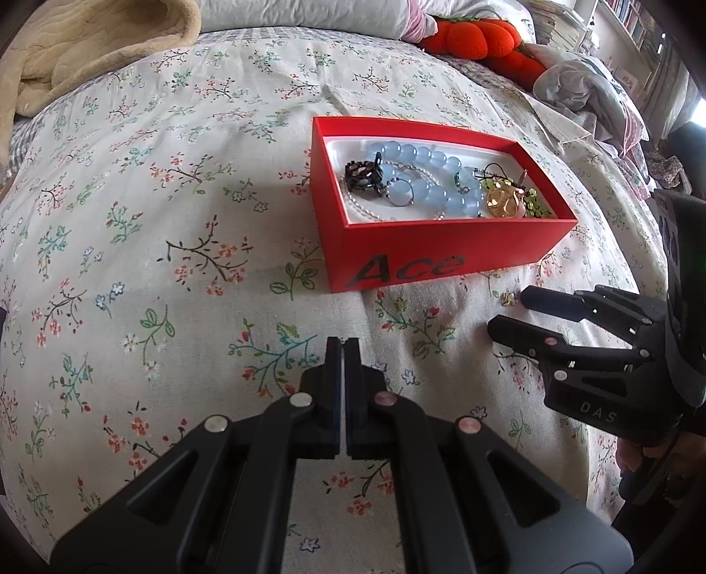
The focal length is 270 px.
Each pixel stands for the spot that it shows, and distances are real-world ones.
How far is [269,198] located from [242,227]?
30mm

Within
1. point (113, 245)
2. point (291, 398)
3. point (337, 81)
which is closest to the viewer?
point (291, 398)

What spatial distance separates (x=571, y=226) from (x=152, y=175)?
0.33 m

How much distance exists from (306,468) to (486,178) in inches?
8.14

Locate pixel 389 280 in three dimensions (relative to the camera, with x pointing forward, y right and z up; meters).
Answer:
(0.152, 0.028, -0.001)

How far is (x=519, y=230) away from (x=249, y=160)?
0.630ft

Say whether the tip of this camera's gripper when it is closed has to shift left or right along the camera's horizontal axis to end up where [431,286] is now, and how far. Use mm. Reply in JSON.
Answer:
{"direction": "right", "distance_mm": 56}

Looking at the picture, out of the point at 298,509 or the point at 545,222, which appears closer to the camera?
the point at 298,509

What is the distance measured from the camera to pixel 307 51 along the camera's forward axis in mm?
296

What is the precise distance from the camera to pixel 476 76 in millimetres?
473

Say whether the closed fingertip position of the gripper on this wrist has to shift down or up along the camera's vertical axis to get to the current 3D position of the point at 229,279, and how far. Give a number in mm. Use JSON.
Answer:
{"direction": "up", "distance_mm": 35}

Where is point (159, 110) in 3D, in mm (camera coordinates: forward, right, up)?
(246, -238, 222)

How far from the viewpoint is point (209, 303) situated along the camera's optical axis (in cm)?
13.4

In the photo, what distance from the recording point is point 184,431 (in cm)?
10.1

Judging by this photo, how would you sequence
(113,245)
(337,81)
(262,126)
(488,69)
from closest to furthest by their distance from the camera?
(113,245), (262,126), (337,81), (488,69)

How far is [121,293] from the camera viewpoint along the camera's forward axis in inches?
4.72

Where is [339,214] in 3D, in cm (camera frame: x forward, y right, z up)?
(10.7, 0.0, 2.6)

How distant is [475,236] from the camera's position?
12.8 centimetres

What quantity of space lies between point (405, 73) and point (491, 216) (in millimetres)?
333

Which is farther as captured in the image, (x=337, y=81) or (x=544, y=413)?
(x=337, y=81)

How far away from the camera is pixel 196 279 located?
0.446 feet

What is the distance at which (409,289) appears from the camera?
159mm

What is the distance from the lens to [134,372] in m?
0.11

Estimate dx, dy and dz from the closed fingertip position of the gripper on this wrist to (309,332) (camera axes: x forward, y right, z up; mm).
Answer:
(9, -16, 7)

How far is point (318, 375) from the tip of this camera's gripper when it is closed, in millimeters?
37

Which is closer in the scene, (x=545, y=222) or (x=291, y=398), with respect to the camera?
(x=291, y=398)

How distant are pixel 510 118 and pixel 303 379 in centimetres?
56.3
